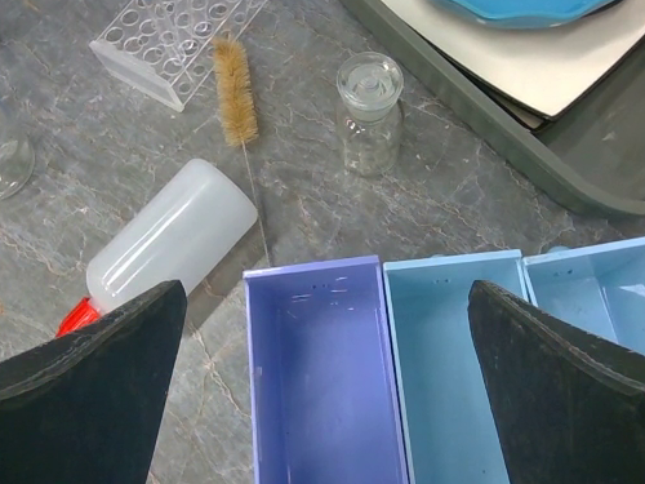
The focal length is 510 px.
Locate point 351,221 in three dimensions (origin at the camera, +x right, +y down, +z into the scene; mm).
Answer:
(21, -15, 356)

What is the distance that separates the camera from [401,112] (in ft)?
1.047

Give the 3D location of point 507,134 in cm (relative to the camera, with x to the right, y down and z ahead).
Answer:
(11.3, -6.5, 30.3)

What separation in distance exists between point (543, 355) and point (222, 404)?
0.870 feet

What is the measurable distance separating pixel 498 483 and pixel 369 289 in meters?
0.136

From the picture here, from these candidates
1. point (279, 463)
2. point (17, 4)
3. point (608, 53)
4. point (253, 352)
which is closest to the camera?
point (253, 352)

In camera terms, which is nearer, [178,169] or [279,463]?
[279,463]

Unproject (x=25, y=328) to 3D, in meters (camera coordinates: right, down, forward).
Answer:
(-0.205, 0.059, 0.350)

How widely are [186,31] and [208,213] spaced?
0.160m

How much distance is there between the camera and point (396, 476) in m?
0.303

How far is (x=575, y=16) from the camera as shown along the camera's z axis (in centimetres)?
31.5

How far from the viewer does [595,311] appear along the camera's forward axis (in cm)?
32.1

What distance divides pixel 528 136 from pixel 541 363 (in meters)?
0.229

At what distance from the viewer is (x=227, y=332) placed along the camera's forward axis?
340mm

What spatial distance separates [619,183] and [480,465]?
211mm

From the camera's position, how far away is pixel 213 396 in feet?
1.078

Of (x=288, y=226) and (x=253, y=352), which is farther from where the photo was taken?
(x=288, y=226)

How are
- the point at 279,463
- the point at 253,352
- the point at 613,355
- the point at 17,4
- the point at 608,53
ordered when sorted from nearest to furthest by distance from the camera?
the point at 613,355 < the point at 253,352 < the point at 279,463 < the point at 608,53 < the point at 17,4

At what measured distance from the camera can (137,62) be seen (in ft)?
1.203

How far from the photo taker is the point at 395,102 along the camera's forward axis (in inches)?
11.17

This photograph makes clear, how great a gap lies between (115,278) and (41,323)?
9.2cm

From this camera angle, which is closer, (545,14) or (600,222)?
(545,14)

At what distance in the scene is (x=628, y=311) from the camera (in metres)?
0.297
